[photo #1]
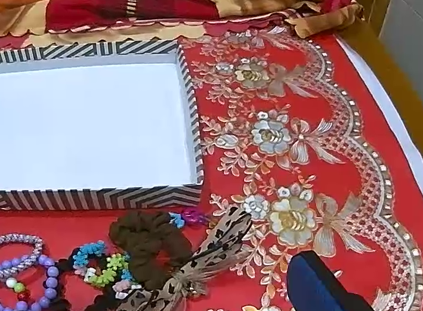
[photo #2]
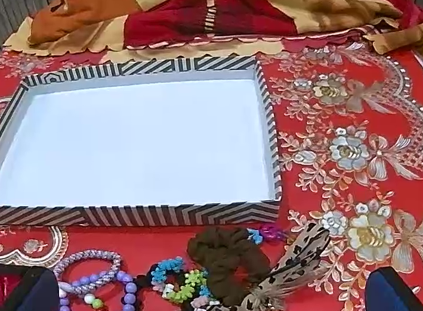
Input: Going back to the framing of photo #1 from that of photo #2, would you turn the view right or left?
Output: Right
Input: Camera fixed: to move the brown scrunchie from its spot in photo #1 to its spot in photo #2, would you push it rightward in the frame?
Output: Yes
